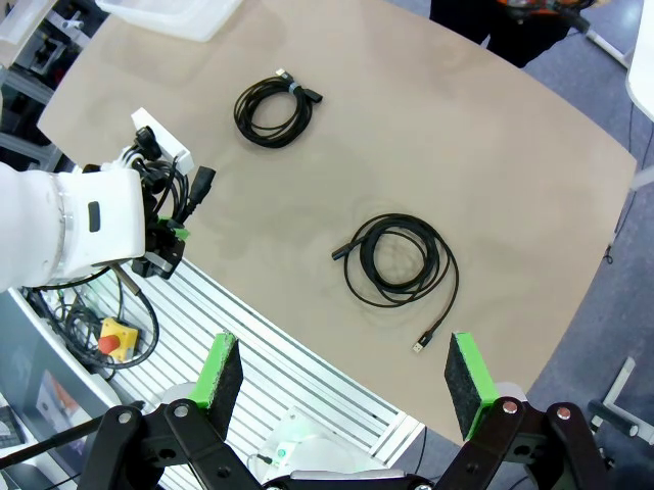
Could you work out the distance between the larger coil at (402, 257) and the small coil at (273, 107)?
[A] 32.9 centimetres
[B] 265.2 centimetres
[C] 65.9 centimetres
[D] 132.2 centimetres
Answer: A
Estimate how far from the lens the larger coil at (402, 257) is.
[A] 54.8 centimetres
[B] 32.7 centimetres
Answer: A
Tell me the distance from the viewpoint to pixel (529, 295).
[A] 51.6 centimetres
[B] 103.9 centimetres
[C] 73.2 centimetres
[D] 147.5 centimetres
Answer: A
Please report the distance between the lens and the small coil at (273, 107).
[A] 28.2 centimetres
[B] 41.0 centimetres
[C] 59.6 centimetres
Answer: C
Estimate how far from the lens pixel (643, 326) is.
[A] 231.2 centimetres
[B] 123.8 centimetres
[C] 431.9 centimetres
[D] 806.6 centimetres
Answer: B
